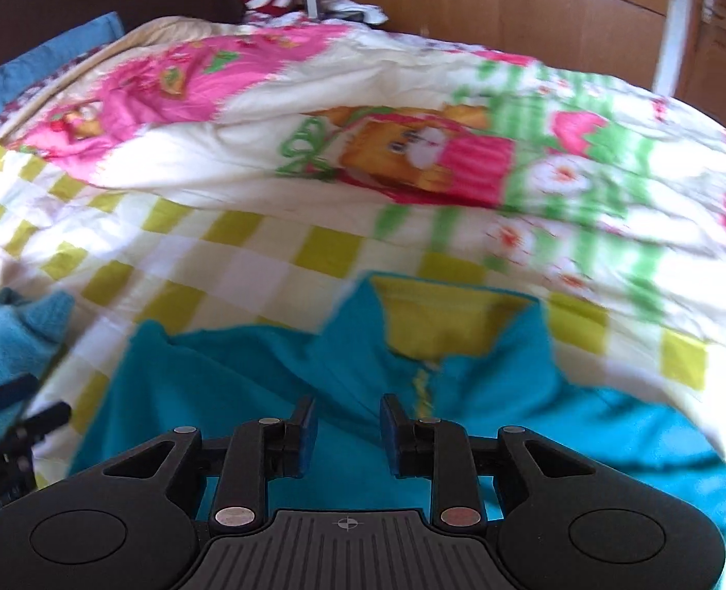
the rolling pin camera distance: No rolling pin visible.
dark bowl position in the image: No dark bowl visible.
distant one of the short yellow zip, the spot at (252, 140): The spot at (252, 140).
